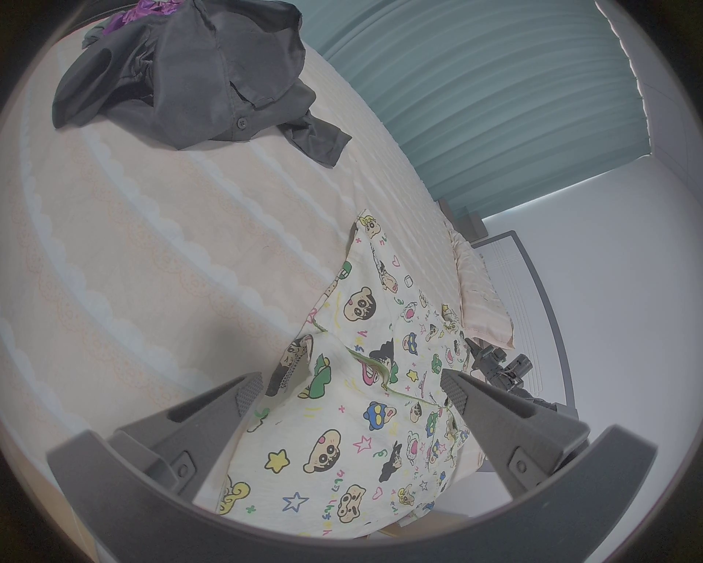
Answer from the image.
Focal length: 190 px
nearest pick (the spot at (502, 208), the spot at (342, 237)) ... The spot at (342, 237)
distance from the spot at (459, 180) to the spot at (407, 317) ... 1515 mm
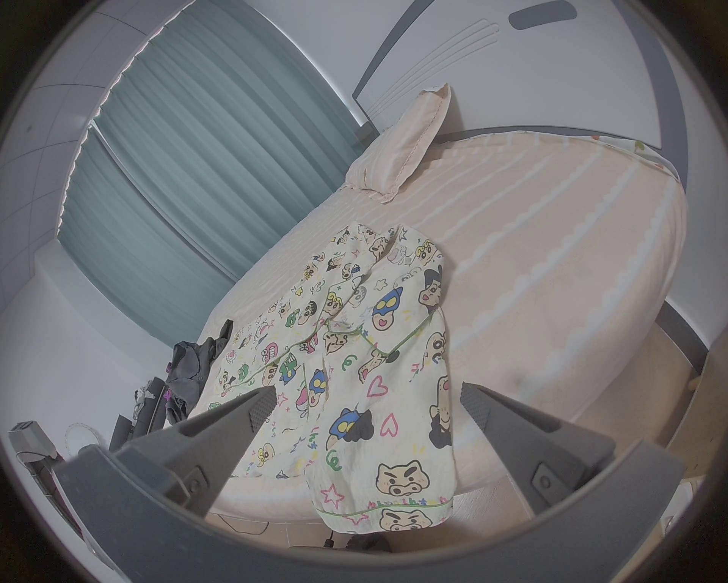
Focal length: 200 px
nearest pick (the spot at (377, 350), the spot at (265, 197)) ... The spot at (377, 350)
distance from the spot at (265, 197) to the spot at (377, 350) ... 1682 mm
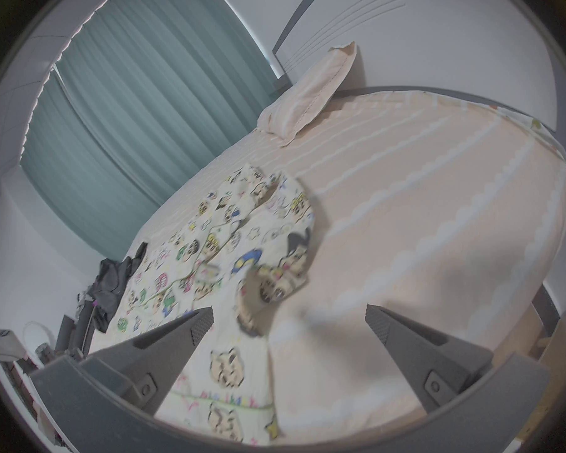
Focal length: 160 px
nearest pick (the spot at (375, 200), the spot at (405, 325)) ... The spot at (405, 325)
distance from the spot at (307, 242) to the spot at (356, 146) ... 221 mm
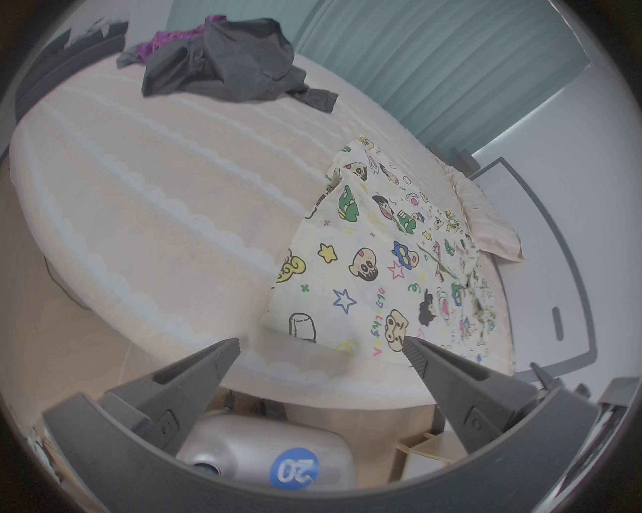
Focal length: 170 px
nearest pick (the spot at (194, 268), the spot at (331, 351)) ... The spot at (194, 268)
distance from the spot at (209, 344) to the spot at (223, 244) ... 77 mm
